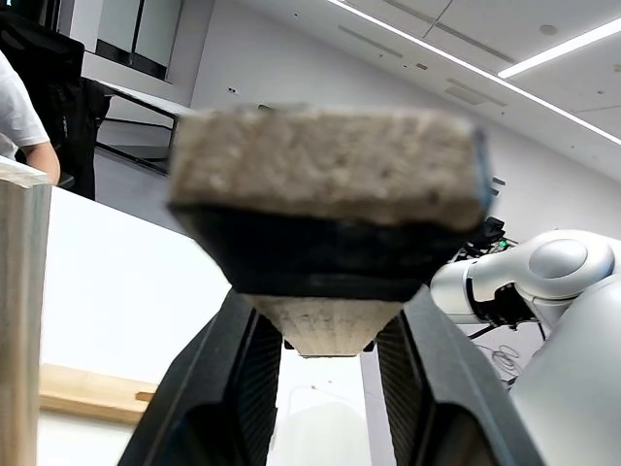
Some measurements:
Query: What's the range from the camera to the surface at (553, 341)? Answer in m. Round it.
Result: 0.22 m.
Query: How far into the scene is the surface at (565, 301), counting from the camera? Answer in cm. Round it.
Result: 23 cm.
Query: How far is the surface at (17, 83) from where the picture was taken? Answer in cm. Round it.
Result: 79 cm.
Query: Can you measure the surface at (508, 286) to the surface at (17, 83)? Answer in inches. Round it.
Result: 49 in.
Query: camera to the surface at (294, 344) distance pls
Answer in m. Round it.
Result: 0.09 m.
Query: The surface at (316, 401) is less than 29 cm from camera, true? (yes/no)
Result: No.
